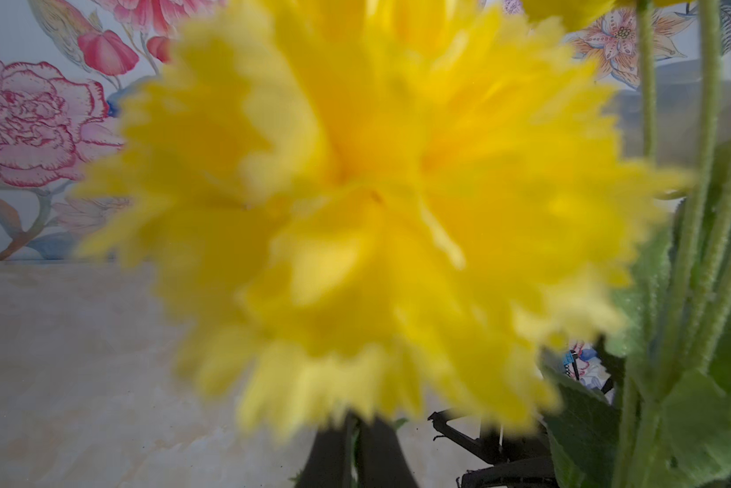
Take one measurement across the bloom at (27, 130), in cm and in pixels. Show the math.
Physical span ~ 12.4 cm
Edge pixels: (22, 186), (34, 64)
Span in pixels = sqrt((34 - 22)**2 + (186 - 64)**2) = 123 px
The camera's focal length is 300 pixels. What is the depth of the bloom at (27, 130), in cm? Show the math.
Distance from the camera = focal length * physical span / span in pixels = 300 * 12.4 / 123 = 30.2 cm
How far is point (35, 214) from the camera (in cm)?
33.6
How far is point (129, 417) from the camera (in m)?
0.291
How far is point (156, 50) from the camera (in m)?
0.308
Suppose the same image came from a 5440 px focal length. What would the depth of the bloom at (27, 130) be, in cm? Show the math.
Distance from the camera = focal length * physical span / span in pixels = 5440 * 12.4 / 123 = 548.4 cm
